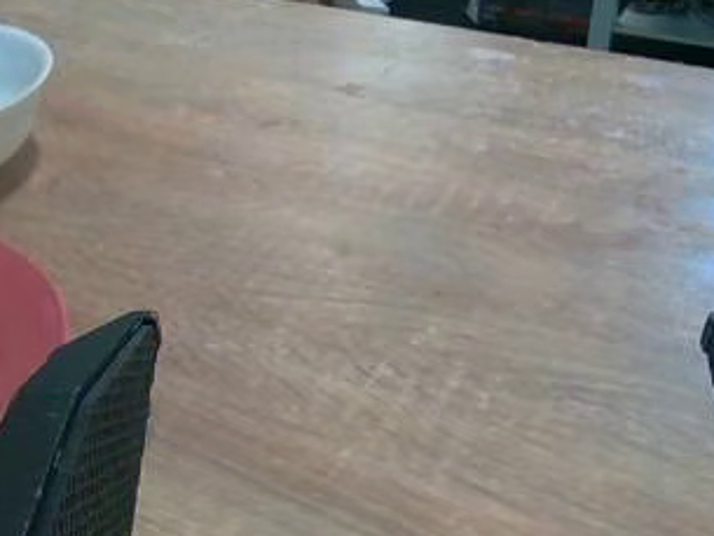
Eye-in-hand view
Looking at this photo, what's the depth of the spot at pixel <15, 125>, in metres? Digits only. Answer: 0.453
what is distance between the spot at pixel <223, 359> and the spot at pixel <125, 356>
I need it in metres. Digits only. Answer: 0.265
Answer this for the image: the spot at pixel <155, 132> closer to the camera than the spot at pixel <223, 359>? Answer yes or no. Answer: no
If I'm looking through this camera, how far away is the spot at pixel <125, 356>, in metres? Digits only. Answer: 0.094
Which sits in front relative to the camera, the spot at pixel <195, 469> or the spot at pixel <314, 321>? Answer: spot at pixel <195, 469>
